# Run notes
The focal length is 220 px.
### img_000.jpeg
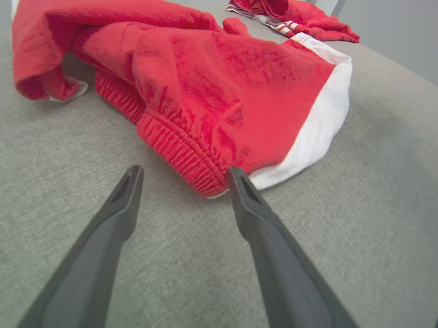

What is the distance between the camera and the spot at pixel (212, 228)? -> Looks like 124 millimetres.
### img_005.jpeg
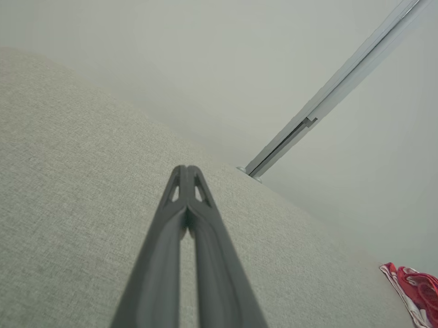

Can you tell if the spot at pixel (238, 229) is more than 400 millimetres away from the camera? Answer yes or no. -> no
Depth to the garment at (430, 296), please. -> Approximately 458 millimetres.
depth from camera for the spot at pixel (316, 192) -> Approximately 841 millimetres.
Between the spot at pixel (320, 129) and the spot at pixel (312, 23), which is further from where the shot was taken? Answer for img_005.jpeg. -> The spot at pixel (320, 129) is the more distant one.
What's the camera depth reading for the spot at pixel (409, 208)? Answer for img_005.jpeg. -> 850 millimetres or so.
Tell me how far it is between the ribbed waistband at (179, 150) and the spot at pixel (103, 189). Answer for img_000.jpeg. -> Best guess: 49 millimetres.
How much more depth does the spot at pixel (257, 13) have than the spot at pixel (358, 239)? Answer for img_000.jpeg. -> by 237 millimetres
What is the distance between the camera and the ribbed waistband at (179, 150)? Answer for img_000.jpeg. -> Roughly 110 millimetres from the viewpoint.
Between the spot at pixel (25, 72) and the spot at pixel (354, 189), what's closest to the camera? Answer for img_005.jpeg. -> The spot at pixel (25, 72) is closer to the camera.
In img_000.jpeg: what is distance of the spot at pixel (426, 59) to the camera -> It's about 825 millimetres away.
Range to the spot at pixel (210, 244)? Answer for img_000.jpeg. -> About 119 millimetres from the camera.
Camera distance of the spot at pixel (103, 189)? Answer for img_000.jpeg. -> Its depth is about 118 millimetres.
